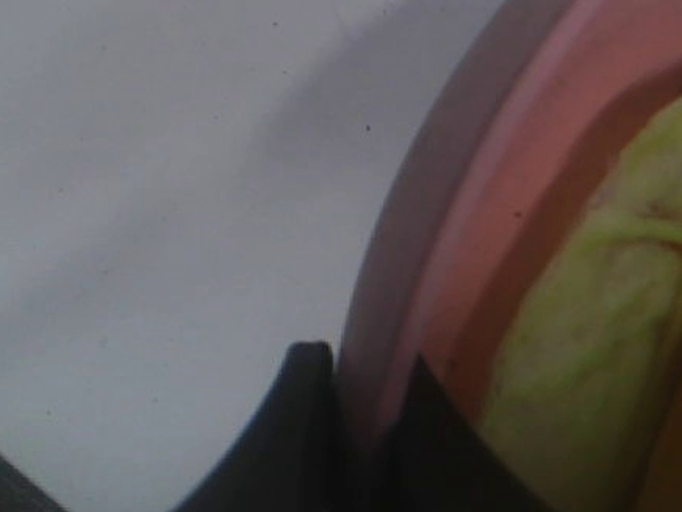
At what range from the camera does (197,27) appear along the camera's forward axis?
232mm

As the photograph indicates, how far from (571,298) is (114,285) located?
0.162 metres

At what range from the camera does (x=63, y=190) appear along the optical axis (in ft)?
0.745

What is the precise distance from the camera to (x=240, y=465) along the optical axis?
0.084 m

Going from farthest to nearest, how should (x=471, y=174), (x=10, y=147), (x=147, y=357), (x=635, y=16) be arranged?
(x=147, y=357)
(x=10, y=147)
(x=635, y=16)
(x=471, y=174)

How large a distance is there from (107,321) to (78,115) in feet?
0.211

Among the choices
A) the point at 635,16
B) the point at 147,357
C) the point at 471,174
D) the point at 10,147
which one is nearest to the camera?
the point at 471,174

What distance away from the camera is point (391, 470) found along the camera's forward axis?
90mm

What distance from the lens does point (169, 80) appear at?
23.2cm

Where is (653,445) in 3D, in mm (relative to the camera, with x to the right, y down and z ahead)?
(46, 28, 118)

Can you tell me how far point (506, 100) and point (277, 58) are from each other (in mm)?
173

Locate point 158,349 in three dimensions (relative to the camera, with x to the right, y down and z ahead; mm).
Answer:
(-59, 30, 255)

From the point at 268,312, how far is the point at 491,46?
7.41 inches

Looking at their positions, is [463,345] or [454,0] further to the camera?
[454,0]

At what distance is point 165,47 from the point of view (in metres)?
0.229

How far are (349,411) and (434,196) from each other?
0.094 ft

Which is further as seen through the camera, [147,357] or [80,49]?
[147,357]

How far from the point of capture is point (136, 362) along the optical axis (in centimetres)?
25.3

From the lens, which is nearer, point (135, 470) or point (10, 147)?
point (10, 147)

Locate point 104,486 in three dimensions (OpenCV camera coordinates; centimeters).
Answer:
(-7.6, 7.3, 26.0)

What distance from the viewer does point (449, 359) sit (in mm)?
122

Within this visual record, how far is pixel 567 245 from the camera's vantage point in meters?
0.118

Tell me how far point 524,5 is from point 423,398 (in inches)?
1.94
